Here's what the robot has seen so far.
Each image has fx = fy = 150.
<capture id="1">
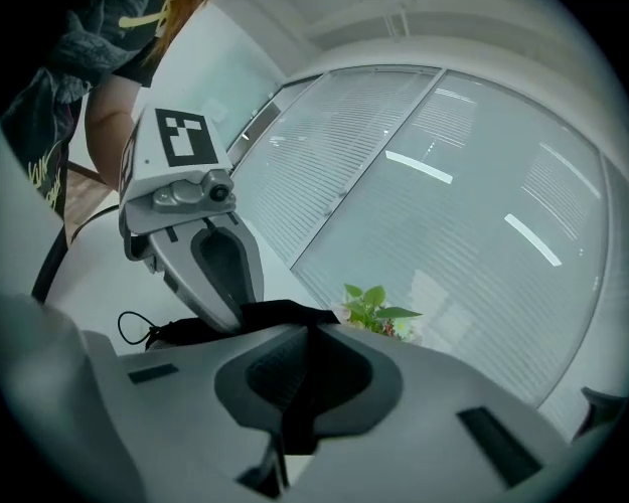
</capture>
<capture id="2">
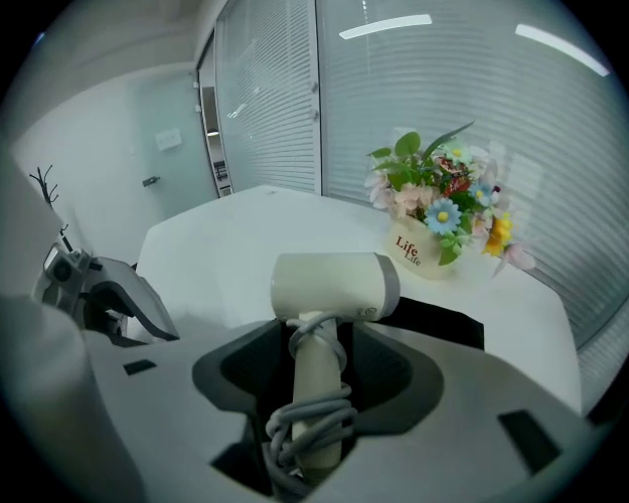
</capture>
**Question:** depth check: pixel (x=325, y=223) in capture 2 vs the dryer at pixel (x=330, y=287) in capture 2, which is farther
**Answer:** pixel (x=325, y=223) in capture 2

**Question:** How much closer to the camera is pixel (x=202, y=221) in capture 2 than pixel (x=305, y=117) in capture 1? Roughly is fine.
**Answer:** 468 mm

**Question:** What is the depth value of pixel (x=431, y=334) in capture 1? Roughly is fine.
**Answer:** roughly 342 mm

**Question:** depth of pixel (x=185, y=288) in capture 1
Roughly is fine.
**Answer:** roughly 84 mm

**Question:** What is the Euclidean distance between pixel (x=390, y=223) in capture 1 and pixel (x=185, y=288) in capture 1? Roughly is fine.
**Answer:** roughly 530 mm

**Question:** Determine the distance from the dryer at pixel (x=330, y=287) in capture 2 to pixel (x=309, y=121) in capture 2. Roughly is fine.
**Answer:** roughly 572 mm

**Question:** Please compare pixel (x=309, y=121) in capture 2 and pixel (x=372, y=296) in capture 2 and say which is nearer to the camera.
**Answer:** pixel (x=372, y=296) in capture 2

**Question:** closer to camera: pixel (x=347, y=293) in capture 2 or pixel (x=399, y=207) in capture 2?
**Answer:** pixel (x=347, y=293) in capture 2

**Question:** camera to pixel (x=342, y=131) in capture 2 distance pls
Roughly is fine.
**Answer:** roughly 381 mm

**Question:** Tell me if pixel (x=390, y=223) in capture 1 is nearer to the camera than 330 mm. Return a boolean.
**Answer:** false

